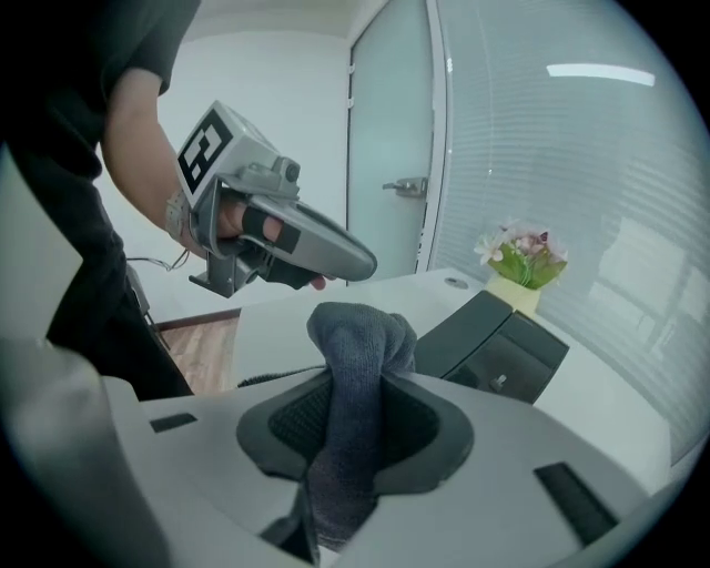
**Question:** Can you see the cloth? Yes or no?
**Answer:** Yes

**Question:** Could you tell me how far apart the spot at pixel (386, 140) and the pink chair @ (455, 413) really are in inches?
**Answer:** Not in frame

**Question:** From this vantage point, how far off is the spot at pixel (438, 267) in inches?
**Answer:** 23.9 inches

